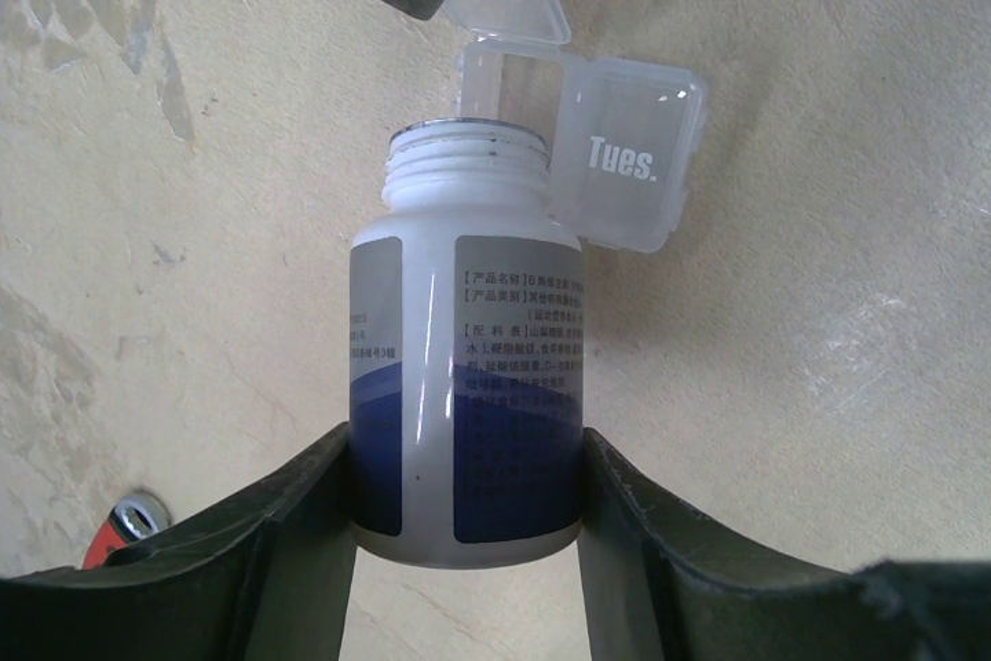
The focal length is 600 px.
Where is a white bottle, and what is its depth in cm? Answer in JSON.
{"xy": [467, 265], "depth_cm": 10.1}
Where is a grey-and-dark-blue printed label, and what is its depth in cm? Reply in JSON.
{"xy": [520, 274], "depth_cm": 10.4}
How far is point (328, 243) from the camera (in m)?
0.204
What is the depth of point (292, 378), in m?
0.240
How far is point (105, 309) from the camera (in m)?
0.270
